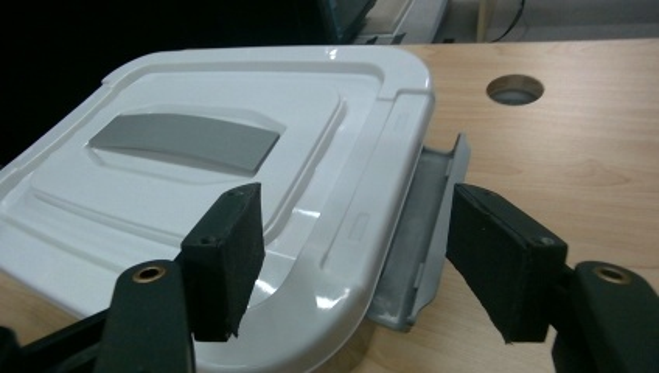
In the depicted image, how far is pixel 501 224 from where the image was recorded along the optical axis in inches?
2.97

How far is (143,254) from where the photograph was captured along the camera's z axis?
0.129 metres

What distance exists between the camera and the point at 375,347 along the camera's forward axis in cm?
21.3

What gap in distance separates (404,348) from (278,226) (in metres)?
0.139

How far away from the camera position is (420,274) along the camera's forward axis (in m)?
0.123

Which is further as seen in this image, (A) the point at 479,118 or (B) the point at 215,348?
(A) the point at 479,118

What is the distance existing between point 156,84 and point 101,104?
1.57 inches

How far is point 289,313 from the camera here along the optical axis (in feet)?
0.322

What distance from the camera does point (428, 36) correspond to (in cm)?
161.6

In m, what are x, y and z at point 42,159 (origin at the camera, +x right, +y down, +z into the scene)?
(-0.180, -0.017, 0.211)

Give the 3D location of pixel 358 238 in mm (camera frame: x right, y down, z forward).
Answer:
(10, 18, 115)

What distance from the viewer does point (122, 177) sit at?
0.179 m

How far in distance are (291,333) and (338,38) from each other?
1661 millimetres

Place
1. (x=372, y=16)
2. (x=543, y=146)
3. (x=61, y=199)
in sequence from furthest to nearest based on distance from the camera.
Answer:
(x=372, y=16) → (x=543, y=146) → (x=61, y=199)

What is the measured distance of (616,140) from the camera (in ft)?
0.864

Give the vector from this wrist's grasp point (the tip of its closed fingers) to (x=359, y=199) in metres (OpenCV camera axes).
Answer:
(0.003, -0.002, 0.014)

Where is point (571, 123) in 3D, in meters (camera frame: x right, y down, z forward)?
(0.206, -0.053, 0.285)

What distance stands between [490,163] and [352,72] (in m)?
0.157

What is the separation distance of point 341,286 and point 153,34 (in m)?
1.308

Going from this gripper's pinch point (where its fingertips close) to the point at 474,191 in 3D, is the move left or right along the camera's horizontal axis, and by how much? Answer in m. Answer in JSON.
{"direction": "right", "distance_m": 0.031}

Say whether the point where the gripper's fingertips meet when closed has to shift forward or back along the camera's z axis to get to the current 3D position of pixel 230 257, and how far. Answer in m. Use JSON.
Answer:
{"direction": "back", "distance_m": 0.043}

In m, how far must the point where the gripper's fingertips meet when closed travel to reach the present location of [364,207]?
0.012

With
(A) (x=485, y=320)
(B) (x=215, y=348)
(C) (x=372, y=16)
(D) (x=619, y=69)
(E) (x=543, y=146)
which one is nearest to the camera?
(B) (x=215, y=348)

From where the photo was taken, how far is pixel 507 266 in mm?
73

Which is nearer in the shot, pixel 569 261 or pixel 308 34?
pixel 569 261

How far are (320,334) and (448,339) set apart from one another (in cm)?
14.0

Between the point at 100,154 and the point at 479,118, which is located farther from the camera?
the point at 479,118
